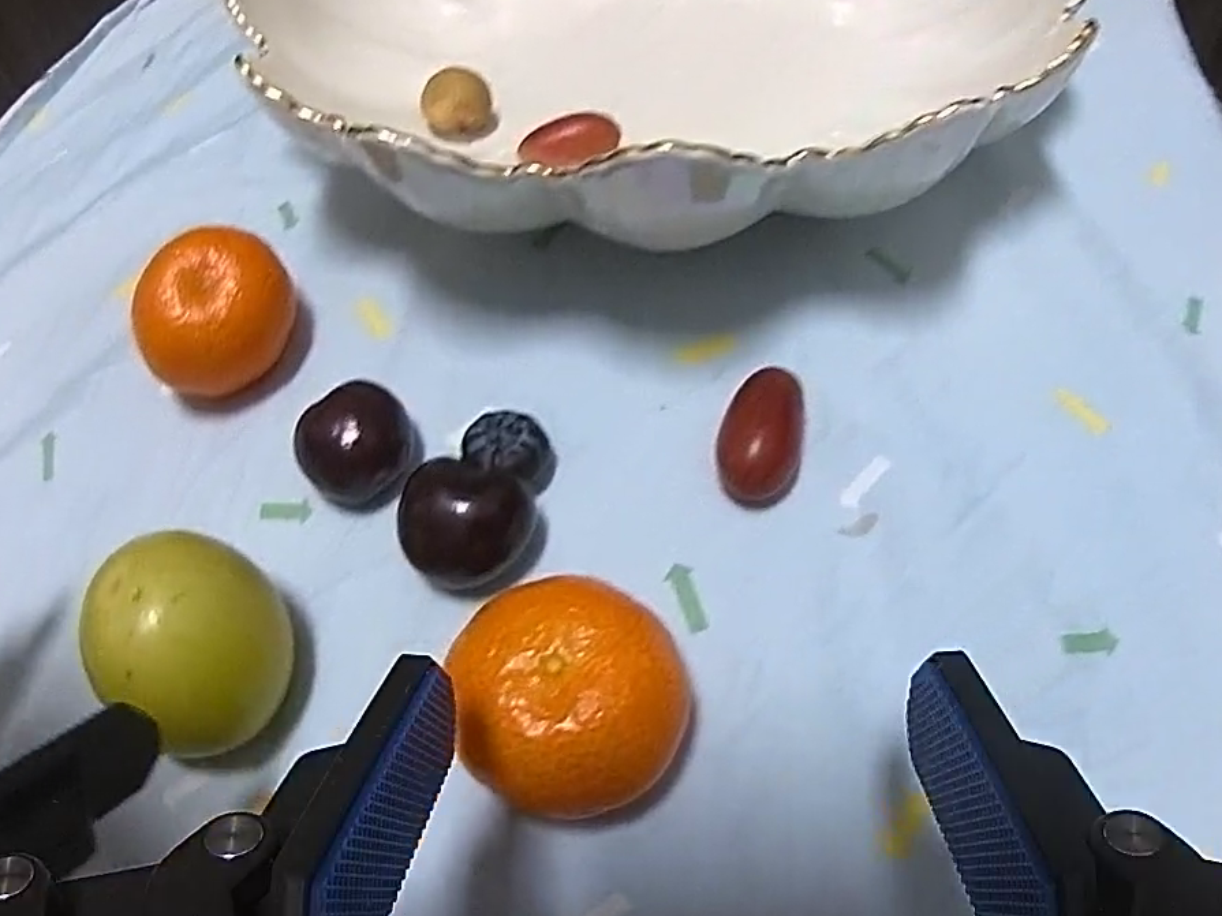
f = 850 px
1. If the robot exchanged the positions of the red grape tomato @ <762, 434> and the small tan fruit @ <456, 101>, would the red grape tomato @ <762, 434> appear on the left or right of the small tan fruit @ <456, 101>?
left
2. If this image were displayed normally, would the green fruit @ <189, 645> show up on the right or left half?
left
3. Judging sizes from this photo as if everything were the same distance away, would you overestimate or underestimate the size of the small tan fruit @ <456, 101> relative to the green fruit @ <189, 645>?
underestimate
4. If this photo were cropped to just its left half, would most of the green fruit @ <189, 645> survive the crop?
yes
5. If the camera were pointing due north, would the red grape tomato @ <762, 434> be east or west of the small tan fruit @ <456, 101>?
east
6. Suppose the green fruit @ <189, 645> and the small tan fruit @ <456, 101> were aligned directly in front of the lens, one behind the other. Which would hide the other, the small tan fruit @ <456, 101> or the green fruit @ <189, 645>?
the green fruit
